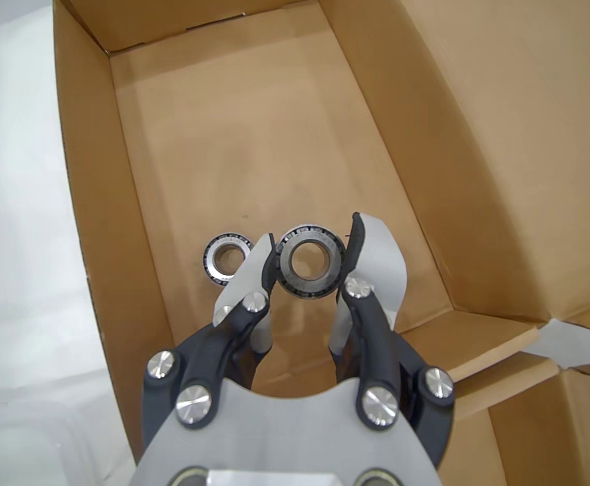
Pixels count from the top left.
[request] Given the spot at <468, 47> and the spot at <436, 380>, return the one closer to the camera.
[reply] the spot at <436, 380>
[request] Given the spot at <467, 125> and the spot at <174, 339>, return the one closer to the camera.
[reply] the spot at <467, 125>
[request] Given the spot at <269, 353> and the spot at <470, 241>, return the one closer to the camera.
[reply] the spot at <470, 241>
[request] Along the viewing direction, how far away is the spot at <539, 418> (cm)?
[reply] The camera is 12.3cm from the spot at <539, 418>.
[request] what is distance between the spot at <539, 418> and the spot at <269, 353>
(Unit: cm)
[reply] 16.3cm
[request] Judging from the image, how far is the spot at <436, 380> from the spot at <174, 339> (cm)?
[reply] That's roughly 16.5cm.
